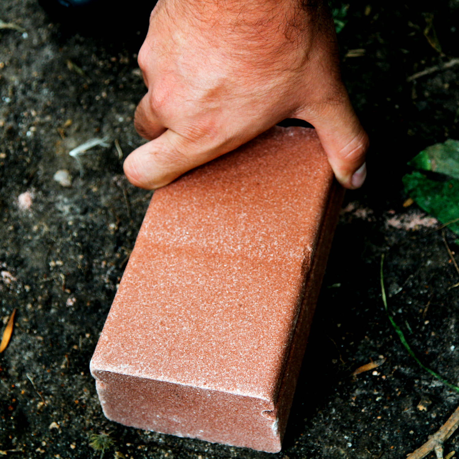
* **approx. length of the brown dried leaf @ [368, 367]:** 0.8 inches
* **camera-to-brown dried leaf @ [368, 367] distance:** 17.3 inches
